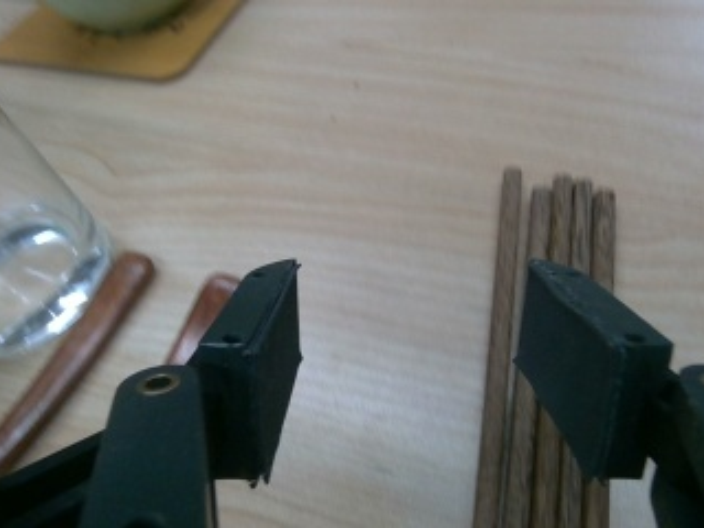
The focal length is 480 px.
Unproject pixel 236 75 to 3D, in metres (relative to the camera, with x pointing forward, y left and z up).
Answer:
(0.246, 0.059, 0.096)

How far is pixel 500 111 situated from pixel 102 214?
0.176m

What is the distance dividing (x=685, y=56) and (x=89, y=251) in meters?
0.263

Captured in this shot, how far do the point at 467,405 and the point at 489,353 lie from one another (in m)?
0.017

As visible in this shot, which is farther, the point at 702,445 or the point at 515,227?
the point at 515,227

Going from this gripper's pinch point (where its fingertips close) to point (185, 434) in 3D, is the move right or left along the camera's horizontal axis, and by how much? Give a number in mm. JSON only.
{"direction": "left", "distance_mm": 33}

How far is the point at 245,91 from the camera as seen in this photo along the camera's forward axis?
23.8 cm

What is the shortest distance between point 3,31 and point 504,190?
1.080 ft

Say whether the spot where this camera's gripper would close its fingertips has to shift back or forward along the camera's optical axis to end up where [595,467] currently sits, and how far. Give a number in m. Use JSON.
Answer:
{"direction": "back", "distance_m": 0.040}

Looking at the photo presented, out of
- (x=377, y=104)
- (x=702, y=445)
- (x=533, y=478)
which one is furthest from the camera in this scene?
(x=377, y=104)

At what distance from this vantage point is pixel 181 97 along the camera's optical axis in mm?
243

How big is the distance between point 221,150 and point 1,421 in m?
0.130

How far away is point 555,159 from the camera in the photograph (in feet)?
0.607

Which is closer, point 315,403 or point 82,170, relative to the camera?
point 315,403

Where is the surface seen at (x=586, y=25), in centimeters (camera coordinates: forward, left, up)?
(22.7, -11.4, 11.6)

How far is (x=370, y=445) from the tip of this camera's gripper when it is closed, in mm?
54

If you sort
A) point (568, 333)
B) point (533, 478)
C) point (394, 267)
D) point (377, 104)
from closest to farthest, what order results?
point (568, 333) < point (533, 478) < point (394, 267) < point (377, 104)

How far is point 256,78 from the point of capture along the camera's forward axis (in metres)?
0.243

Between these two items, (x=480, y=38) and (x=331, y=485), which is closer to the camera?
(x=331, y=485)

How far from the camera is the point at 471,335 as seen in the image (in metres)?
0.152

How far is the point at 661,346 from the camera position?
65mm

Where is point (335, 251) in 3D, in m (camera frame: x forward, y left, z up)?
(0.178, 0.006, 0.005)

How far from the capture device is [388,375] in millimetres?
150

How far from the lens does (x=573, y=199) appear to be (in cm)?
16.8

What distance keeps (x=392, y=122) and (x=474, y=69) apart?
50 millimetres

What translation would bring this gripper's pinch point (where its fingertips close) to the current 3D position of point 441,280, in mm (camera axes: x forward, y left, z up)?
(52, -18, 1)

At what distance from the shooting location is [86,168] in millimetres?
225
